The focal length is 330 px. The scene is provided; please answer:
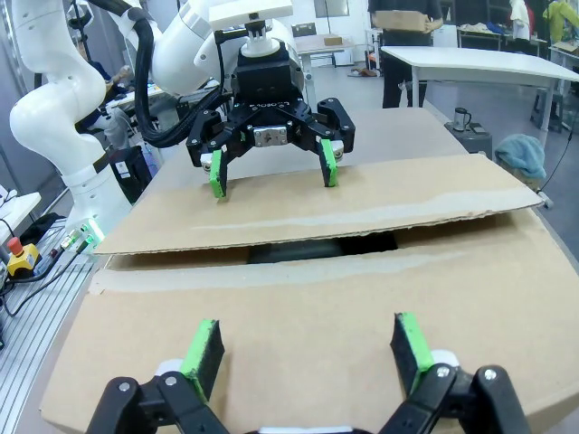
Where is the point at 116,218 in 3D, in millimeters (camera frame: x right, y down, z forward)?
(-399, -22, 716)

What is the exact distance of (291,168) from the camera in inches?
21.58

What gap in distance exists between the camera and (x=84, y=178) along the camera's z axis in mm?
630

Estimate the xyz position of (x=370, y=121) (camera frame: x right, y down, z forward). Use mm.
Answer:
(177, -218, 640)

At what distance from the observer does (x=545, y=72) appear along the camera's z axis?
2.556ft

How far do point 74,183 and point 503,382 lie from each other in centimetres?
78.0

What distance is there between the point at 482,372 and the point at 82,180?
758 millimetres

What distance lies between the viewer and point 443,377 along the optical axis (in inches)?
3.78

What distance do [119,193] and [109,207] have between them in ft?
0.163

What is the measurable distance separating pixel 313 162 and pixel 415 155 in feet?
0.557

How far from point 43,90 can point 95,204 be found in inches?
11.40

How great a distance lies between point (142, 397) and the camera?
8.8cm

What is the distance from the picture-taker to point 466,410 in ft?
0.298

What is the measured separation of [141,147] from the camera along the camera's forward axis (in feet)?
7.354

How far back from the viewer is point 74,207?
710 mm

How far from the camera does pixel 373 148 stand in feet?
1.741

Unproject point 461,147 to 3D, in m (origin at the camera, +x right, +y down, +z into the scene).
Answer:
(0.283, -0.127, 0.465)
